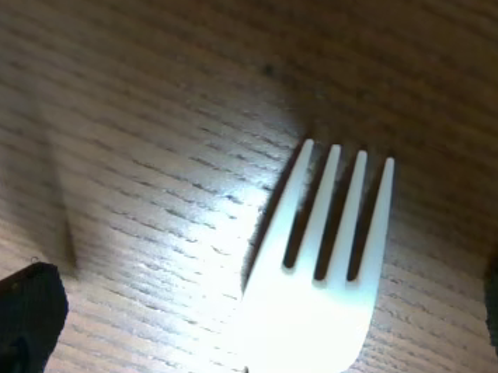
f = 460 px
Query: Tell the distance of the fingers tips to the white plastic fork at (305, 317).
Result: Something like 1.2 cm.
